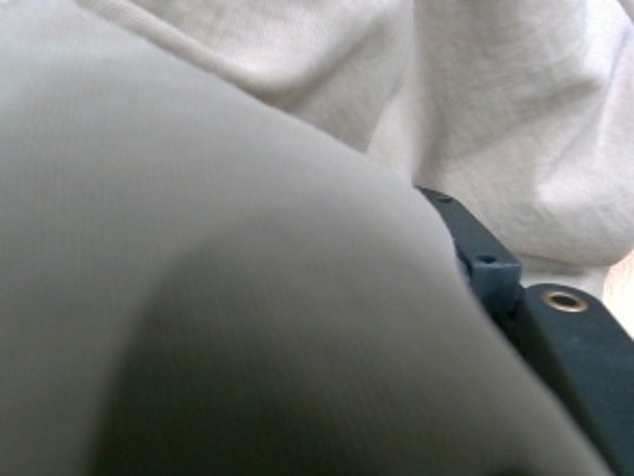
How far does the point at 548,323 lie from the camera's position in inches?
3.08

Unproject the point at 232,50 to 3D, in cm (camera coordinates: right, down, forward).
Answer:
(-2.2, -4.8, 11.9)

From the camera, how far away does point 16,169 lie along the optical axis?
0.204ft

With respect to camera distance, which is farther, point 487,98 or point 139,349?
point 487,98

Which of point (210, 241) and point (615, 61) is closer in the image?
point (210, 241)

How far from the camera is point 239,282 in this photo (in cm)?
5.8

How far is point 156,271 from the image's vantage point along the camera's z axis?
0.188ft

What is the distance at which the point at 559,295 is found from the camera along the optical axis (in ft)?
0.285

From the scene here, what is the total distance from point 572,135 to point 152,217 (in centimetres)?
10.5

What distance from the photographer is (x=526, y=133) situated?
11.8 centimetres

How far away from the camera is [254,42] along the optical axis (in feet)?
0.392

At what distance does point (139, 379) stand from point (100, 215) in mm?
22

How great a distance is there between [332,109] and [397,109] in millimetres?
18

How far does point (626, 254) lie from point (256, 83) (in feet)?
0.341

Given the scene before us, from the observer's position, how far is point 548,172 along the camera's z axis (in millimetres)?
117

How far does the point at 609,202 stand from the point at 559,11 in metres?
0.047

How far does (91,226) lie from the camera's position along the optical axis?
5.9cm

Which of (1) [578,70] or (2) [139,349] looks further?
(1) [578,70]

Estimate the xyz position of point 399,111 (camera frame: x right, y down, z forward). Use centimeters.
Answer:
(2.2, -3.4, 12.9)

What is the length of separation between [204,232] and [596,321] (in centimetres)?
6.5

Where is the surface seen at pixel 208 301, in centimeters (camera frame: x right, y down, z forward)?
(-1.3, 0.8, 5.7)
